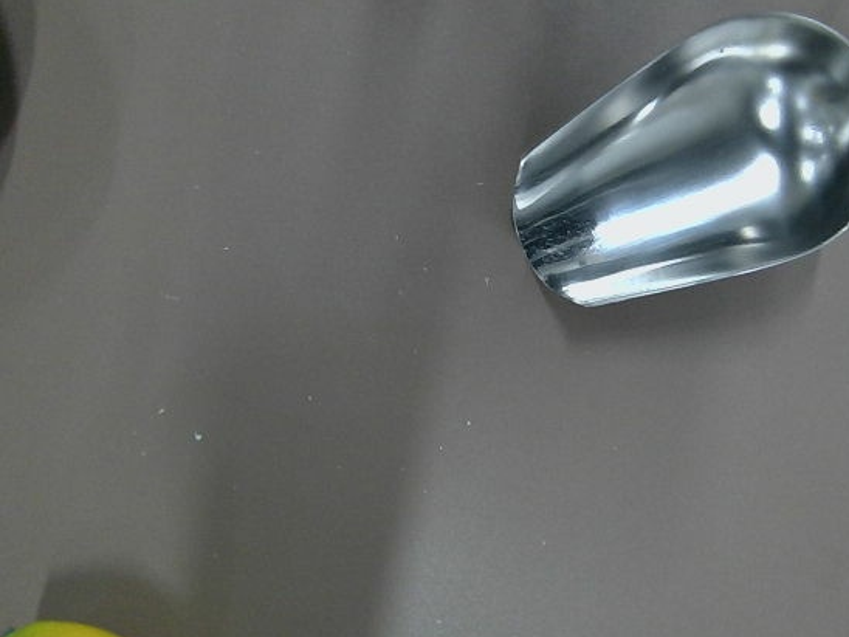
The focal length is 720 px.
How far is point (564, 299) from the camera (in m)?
0.314
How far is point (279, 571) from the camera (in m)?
0.312
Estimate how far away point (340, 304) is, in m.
0.314
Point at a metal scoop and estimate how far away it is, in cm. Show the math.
Pixel: (735, 155)
Endpoints: (725, 22), (792, 257)
Span in pixels = √((792 − 725)² + (257 − 22)²) = 244 px
Actual span ≈ 9.5 cm
Distance from the camera = focal length × actual span / span in pixels = 720 × 9.5 / 244 = 28.0 cm
